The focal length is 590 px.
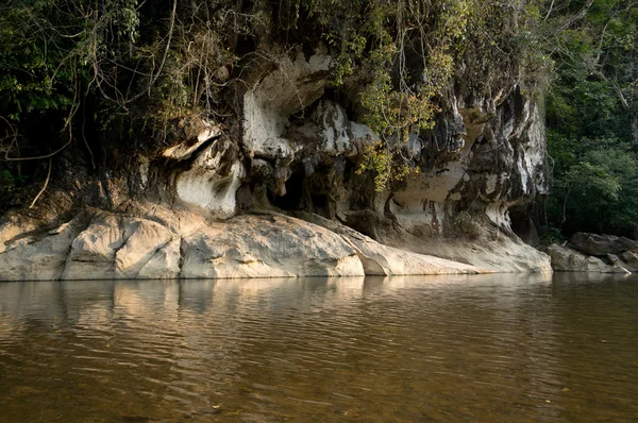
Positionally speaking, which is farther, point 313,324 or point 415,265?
point 415,265

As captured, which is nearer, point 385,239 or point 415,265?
point 415,265

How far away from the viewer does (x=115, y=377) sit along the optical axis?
4.05 metres

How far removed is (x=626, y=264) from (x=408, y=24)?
13.5 meters

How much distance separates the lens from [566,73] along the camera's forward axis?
28.4m

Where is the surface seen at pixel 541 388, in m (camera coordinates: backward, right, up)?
(-4.12, 1.55, -1.23)

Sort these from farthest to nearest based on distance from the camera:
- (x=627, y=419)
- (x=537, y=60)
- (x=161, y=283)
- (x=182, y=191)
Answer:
(x=537, y=60), (x=182, y=191), (x=161, y=283), (x=627, y=419)

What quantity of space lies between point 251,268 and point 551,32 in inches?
525

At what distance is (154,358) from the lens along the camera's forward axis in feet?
15.3

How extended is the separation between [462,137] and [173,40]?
32.0ft

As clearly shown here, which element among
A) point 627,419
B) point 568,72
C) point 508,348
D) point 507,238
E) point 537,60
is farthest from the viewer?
point 568,72

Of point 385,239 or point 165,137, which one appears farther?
point 385,239

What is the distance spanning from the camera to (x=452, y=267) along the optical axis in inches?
709

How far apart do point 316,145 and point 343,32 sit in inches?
139

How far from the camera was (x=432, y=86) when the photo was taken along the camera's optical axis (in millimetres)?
14992

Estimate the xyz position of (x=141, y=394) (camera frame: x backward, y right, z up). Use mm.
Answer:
(-3678, -1099, -1139)

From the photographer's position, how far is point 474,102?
19188 millimetres

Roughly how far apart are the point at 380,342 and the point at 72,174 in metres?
10.8

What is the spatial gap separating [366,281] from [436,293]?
3417mm

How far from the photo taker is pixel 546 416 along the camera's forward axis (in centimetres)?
350

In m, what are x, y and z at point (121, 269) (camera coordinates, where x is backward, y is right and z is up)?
(-12.44, -4.14, -1.22)

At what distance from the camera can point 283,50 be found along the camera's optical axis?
15.8m

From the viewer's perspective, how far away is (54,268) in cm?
1230
